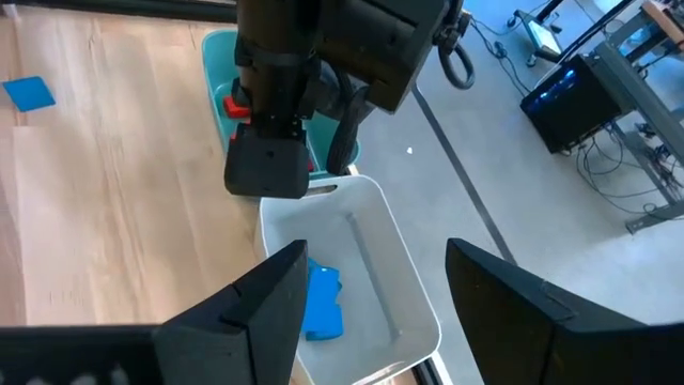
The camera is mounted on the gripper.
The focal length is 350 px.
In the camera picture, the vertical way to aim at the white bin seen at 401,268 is down.
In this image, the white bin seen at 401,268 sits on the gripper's right.
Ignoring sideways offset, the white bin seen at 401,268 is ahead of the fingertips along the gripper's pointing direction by 225 millimetres.
